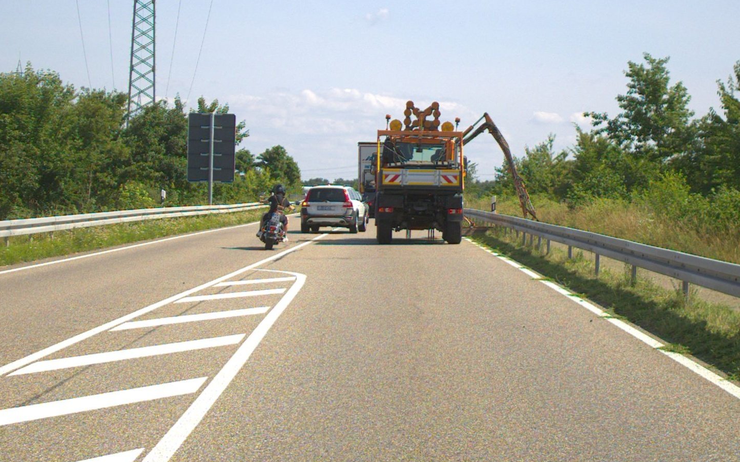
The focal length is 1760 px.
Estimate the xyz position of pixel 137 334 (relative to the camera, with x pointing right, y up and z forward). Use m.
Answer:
(-2.31, -1.02, 17.52)

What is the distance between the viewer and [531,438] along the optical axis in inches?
418

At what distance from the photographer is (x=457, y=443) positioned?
10483mm

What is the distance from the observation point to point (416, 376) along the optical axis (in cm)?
1400

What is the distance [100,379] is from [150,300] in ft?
28.8

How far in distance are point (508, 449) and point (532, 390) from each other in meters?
2.96

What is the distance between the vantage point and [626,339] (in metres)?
17.3

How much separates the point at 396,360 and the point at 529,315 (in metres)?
5.49

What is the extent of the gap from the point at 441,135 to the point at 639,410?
36690 millimetres

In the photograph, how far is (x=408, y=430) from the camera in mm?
10918

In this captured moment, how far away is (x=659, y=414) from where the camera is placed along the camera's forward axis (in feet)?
38.5

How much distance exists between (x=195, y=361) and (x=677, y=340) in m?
5.10

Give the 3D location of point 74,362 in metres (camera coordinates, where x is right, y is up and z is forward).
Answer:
(-2.47, -1.09, 14.73)

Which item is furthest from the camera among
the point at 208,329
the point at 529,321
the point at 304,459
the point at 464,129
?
the point at 464,129

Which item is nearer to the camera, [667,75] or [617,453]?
[617,453]

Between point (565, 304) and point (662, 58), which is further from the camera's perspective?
point (662, 58)

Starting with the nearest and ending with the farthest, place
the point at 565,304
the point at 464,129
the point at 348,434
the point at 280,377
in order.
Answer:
the point at 348,434
the point at 280,377
the point at 565,304
the point at 464,129

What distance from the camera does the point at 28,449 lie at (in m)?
9.99

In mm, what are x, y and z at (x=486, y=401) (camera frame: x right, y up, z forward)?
(811, -1183, 12339)

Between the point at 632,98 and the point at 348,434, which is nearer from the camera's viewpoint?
the point at 348,434

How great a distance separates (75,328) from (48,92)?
51353 millimetres

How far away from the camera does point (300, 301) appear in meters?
22.3

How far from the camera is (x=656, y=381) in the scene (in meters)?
13.7
